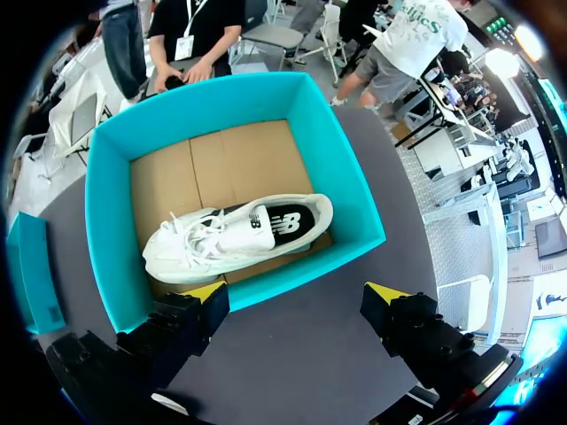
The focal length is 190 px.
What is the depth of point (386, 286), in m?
0.378
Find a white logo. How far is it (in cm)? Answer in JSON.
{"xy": [286, 225], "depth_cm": 28.6}
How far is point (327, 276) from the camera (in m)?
0.341
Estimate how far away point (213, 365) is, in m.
0.244
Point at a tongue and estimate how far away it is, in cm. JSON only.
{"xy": [249, 234], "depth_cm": 21.1}
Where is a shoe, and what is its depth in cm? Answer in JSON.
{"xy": [209, 243], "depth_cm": 20.7}
